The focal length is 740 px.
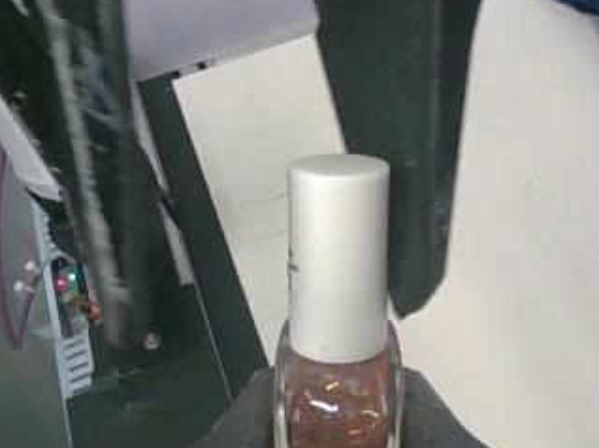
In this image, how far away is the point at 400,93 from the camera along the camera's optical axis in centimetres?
11.9

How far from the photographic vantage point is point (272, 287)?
2.069 feet

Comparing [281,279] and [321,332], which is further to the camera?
[281,279]

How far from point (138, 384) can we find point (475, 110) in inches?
15.92

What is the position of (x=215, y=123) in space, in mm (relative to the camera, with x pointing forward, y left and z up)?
(770, 84, 101)

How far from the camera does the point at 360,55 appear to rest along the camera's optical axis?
0.436 ft

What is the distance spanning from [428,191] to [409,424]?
3.6 cm

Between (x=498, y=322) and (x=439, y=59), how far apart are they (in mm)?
492

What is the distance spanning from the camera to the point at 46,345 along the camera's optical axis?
635mm

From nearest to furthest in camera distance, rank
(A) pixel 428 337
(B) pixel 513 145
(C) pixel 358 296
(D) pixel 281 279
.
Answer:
(C) pixel 358 296 < (A) pixel 428 337 < (D) pixel 281 279 < (B) pixel 513 145

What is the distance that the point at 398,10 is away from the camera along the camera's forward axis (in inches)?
4.66

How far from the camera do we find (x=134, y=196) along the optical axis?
11.5 cm

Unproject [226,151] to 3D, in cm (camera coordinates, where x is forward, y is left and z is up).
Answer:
(74.2, 7.0, 7.0)

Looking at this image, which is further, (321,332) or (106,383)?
(106,383)

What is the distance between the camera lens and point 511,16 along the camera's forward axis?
79.5cm

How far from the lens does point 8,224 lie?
73.0cm

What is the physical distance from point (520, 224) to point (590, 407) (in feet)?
0.571

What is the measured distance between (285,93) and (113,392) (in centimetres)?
35.5

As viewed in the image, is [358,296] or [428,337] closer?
[358,296]

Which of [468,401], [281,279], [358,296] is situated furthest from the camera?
[281,279]

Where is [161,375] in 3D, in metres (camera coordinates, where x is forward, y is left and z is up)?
(0.594, 0.111, -0.123)

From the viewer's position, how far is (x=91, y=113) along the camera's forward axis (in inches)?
4.45

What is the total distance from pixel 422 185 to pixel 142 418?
50.6cm
